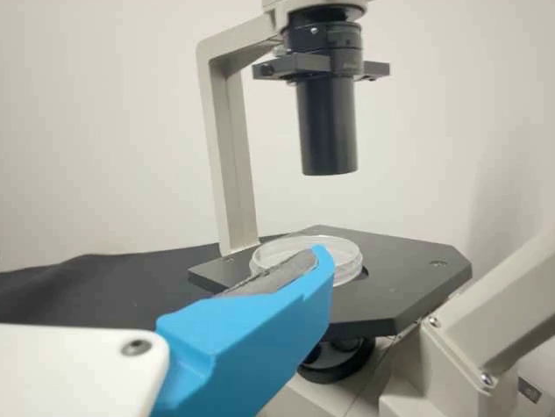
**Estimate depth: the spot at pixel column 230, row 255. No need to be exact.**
It's 39cm away.

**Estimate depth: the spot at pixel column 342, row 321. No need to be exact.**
It's 23cm away.

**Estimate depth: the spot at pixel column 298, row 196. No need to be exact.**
It's 107cm away.

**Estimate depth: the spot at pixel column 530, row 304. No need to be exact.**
It's 20cm away.

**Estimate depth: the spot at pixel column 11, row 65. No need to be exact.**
It's 103cm away.

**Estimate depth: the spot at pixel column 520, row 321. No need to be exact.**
It's 21cm away.

